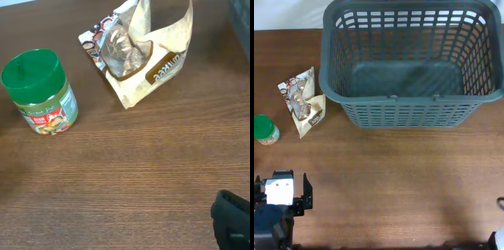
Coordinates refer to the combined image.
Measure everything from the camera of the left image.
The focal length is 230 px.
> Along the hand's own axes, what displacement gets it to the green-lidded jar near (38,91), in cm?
Left: 6.1 cm / up: 0.3 cm / forward: 14.8 cm
